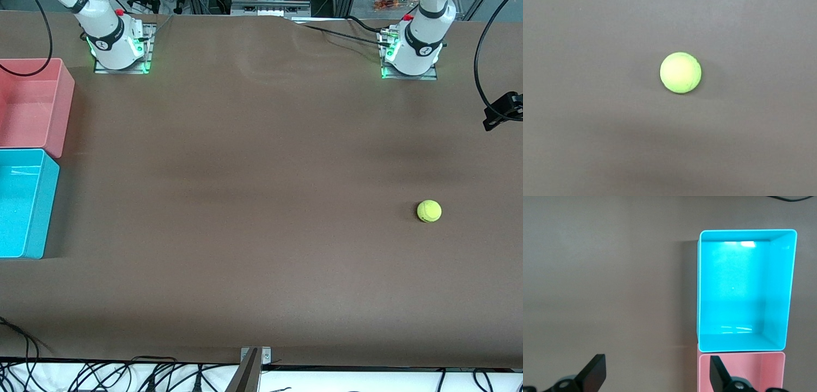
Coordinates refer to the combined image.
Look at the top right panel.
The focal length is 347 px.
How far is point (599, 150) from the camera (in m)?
0.611
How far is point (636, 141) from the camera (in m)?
0.607
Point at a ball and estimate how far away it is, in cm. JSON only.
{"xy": [681, 73], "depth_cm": 54.7}
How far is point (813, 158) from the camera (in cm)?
60.5
